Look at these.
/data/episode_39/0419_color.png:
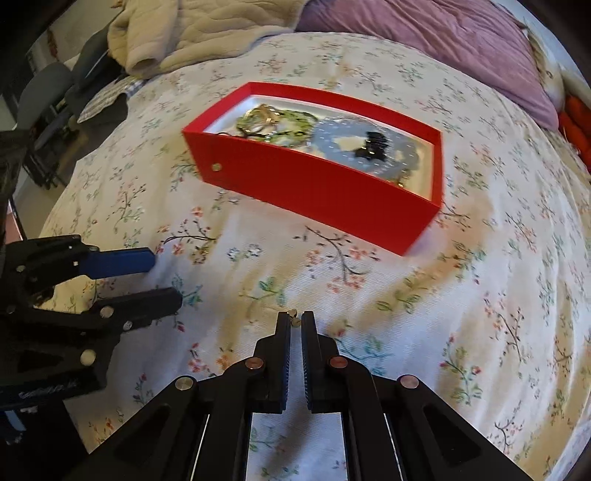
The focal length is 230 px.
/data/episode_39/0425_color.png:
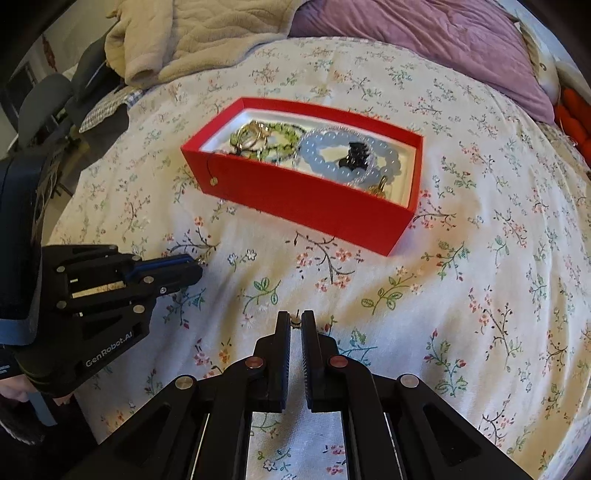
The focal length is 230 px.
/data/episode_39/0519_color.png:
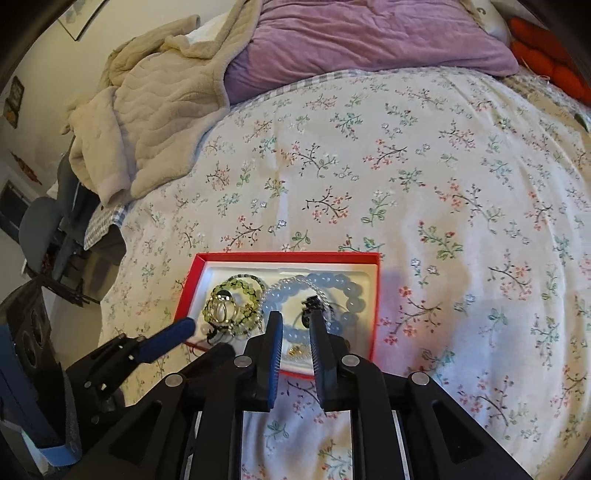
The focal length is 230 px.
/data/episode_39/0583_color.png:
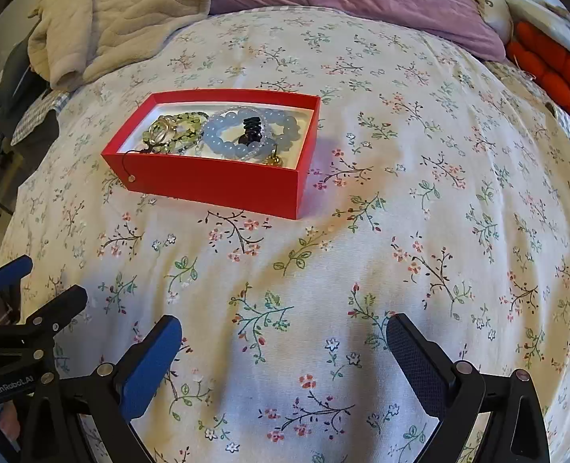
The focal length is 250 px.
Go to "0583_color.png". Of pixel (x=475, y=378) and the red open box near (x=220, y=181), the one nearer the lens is pixel (x=475, y=378).
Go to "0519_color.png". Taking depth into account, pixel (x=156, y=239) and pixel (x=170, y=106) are 35.2 cm apart.
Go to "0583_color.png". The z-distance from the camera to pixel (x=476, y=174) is 20.6 cm.
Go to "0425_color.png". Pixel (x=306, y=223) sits 17.4 cm from the camera.
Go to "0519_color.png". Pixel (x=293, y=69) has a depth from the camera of 39.7 cm.
